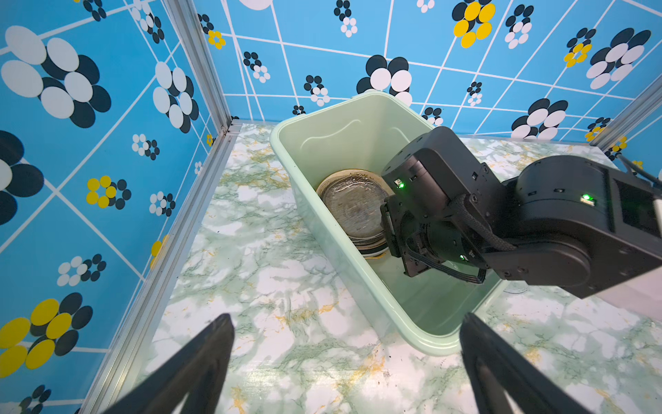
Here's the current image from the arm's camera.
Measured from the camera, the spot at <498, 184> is twenty centimetres away.
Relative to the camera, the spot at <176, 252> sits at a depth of forty-five centimetres.
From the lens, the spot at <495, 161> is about sixty-six centimetres away.
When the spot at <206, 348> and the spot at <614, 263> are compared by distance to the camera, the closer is the spot at <206, 348>.
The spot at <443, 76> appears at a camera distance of sixty-two centimetres.
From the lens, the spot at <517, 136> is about seventy-seven centimetres away.
